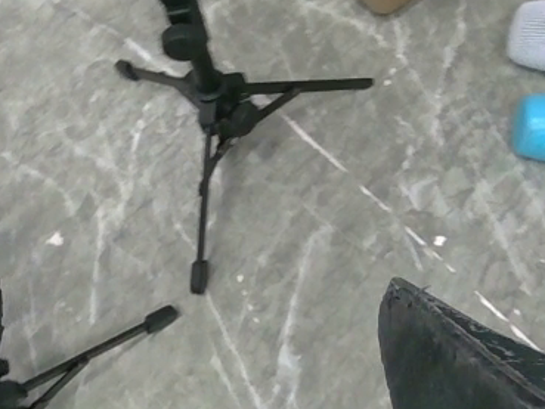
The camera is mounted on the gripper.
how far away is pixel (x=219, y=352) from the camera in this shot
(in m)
0.40
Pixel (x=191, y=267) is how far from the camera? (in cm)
42
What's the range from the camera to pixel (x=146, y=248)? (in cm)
43
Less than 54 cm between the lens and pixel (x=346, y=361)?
Yes
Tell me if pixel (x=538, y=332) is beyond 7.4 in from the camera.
Yes
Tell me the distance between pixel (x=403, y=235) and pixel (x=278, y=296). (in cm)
9
